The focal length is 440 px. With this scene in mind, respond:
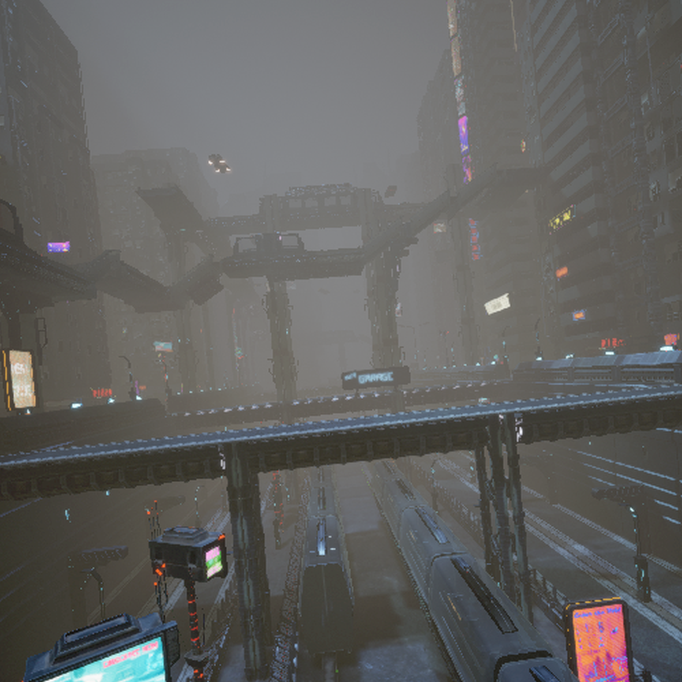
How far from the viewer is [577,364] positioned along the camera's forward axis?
38013 millimetres

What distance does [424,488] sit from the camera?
51246 mm

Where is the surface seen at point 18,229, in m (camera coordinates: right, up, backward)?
(-20.27, 6.83, -28.53)

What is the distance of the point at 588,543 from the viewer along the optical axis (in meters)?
31.9

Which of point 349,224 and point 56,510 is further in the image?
point 349,224

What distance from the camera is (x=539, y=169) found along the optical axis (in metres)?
58.6

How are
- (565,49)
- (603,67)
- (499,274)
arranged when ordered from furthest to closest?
(499,274), (565,49), (603,67)

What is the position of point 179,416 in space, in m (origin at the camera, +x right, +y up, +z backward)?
(-18.50, -8.90, -49.87)

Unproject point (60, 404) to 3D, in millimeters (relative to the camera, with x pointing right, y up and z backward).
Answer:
(-30427, -7117, -47614)

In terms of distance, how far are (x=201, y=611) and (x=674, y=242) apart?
53.0m

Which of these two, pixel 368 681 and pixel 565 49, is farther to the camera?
pixel 565 49

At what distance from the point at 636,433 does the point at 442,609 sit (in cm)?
1958

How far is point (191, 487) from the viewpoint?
53281 millimetres

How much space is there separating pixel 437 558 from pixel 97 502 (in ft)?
83.5

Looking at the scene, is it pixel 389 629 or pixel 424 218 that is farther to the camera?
pixel 424 218

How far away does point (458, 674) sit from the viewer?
16.9 meters

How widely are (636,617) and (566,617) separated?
10.4 metres

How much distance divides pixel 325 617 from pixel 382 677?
4.11 metres

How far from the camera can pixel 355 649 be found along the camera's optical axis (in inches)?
930

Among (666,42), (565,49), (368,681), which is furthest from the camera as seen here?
(565,49)

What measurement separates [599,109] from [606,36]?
6.73 m

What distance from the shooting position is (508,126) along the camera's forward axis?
7598cm

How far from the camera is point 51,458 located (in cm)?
2008
